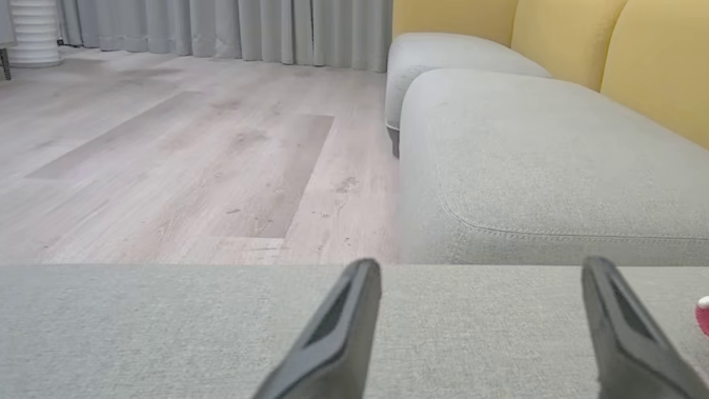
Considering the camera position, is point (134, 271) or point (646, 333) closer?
point (646, 333)

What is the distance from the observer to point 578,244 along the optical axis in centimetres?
52.8

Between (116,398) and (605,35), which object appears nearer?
(116,398)

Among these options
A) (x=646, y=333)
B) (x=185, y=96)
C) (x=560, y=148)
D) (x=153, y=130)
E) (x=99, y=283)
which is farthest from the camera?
(x=185, y=96)

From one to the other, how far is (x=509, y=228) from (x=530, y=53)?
1.910m

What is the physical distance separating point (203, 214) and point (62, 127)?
935 millimetres

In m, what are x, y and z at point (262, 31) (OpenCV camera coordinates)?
(-0.563, -1.077, 3.587)

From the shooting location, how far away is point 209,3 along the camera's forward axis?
11.657 feet

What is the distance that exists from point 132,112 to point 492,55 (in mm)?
1421

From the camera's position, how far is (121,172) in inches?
64.00

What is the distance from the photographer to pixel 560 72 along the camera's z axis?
1.809 m

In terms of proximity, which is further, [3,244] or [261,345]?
[3,244]

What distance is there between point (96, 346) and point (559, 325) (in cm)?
25.8

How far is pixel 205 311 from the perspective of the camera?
0.335 metres

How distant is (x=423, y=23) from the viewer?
272.7cm

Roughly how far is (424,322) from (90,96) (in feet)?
8.209

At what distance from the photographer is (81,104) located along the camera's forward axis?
233.4 cm

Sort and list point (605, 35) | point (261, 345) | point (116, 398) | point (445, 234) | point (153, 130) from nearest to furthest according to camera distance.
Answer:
point (116, 398) → point (261, 345) → point (445, 234) → point (605, 35) → point (153, 130)

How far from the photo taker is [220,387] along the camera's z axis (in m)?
0.261

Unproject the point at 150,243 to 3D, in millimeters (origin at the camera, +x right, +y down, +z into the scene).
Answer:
(-426, 98, 1224)

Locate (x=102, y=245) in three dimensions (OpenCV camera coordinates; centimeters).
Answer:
(-51.7, 10.1, 121.5)

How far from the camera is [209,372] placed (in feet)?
0.894

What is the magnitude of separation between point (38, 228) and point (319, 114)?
50.69 inches
